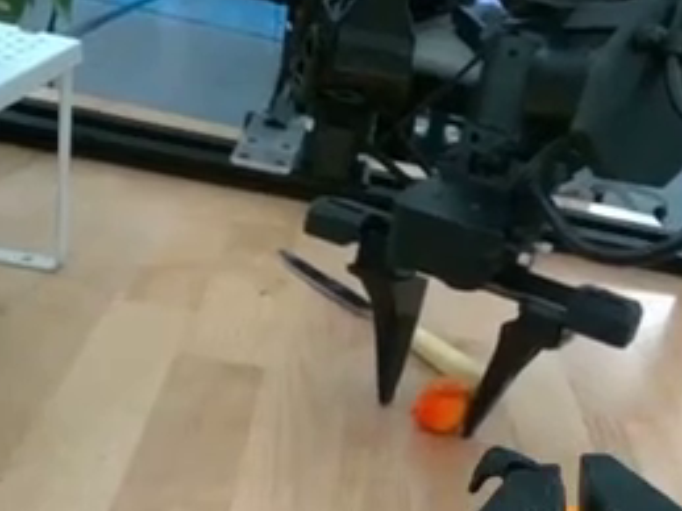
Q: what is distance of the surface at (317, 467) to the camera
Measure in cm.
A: Close to 41.0 centimetres.
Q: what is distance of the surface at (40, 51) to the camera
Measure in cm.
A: Close to 47.7 centimetres.
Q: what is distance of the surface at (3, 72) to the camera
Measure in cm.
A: Close to 42.5 centimetres.
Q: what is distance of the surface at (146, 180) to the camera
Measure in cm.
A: Close to 72.9 centimetres.
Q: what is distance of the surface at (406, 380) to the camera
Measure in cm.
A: Close to 50.2 centimetres.
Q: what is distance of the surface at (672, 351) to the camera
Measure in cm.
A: Close to 60.3 centimetres.
